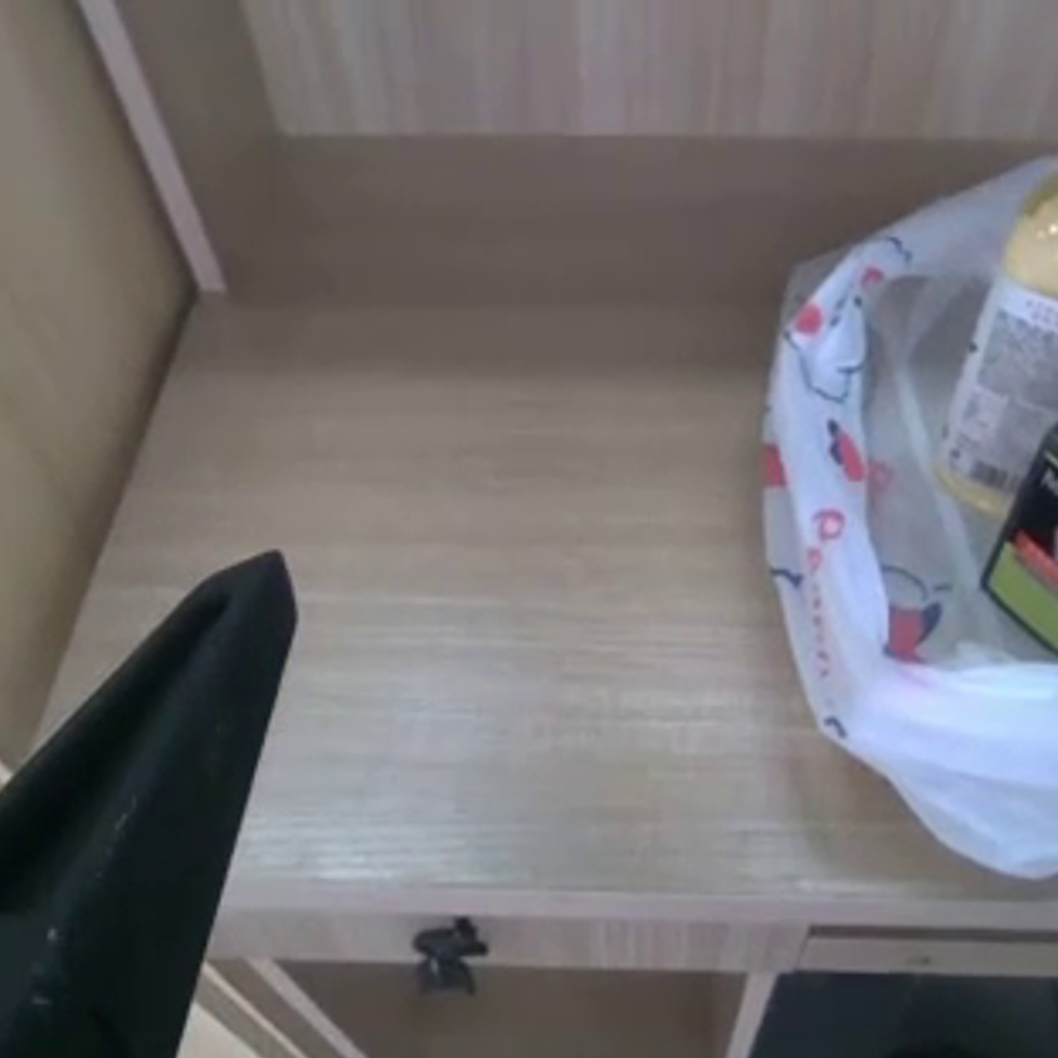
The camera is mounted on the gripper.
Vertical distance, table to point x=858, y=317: 5 cm
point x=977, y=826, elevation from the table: 4 cm
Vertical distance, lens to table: 41 cm
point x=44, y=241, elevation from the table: 10 cm
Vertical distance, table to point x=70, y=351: 5 cm
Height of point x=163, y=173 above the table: 7 cm
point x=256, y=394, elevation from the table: 0 cm
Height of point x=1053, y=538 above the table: 6 cm
